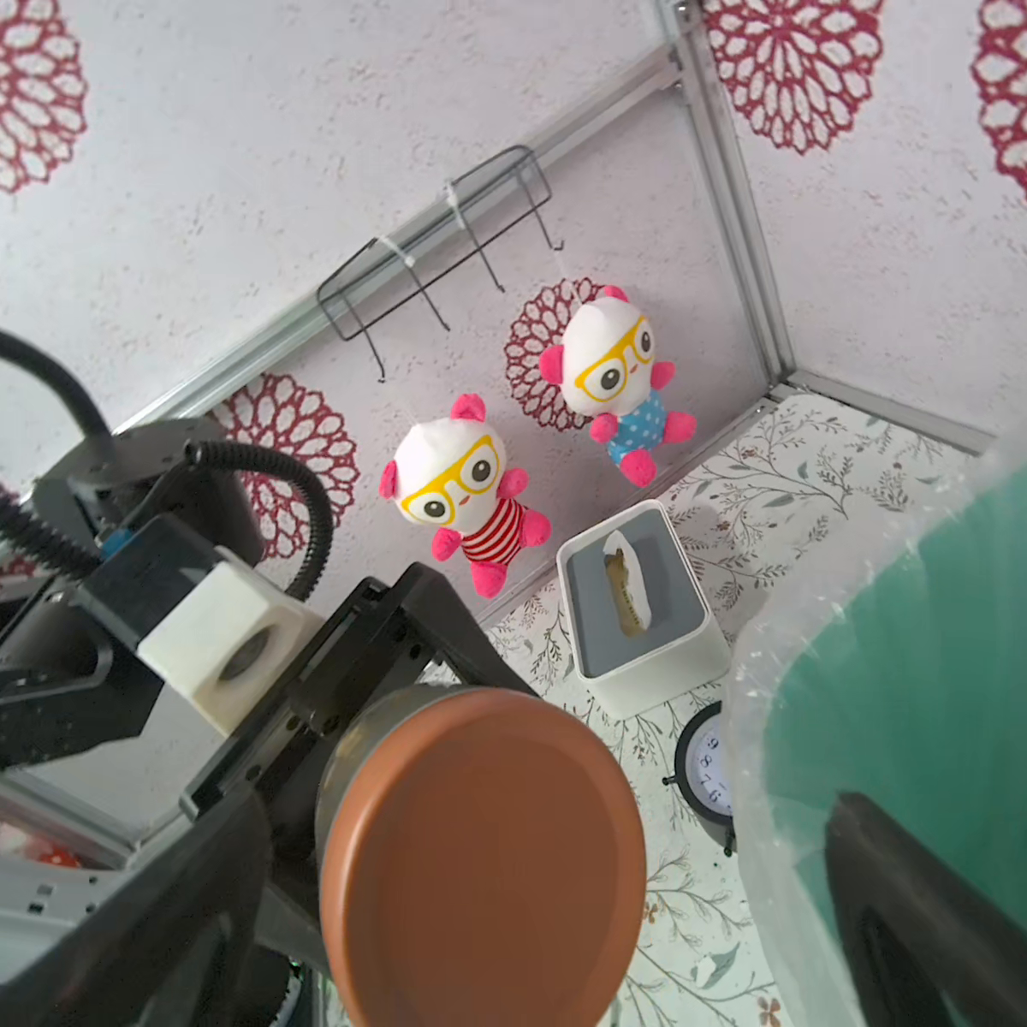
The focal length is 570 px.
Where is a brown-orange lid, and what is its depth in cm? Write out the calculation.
Location: (483, 864)
Endpoints: (323, 857), (644, 857)
Apparent size = 644 - 323 = 321 px
Physical size ~ 7.6 cm
Distance from the camera = focal length * physical size / apparent size = 570 * 7.6 / 321 = 13.5 cm
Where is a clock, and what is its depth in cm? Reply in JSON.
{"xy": [700, 757], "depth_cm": 42.0}
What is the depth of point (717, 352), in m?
0.746
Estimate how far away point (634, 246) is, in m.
0.657
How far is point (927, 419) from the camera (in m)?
0.582
